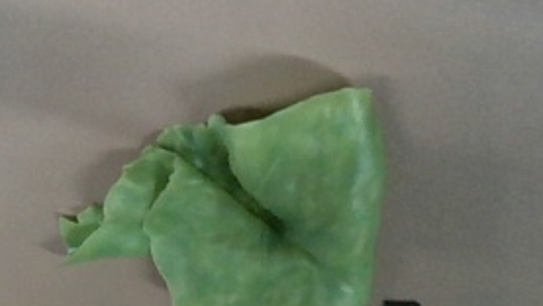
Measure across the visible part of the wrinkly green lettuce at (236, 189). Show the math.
Real span ≈ 8.6 cm
Edge pixels: (167, 128), (365, 303)
Span in pixels = √((365 − 167)² + (303 − 128)²) = 264 px
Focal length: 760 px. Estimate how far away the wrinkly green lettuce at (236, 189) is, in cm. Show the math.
Distance from the camera = focal length × real span ÷ span in pixels = 760 × 8.6 ÷ 264 = 24.8 cm
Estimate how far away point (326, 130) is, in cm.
22.8
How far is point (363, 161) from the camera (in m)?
0.232
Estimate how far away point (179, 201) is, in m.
0.251
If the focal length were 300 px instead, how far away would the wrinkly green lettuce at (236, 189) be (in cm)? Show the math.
Distance from the camera = focal length × real span ÷ span in pixels = 300 × 8.6 ÷ 264 = 9.8 cm
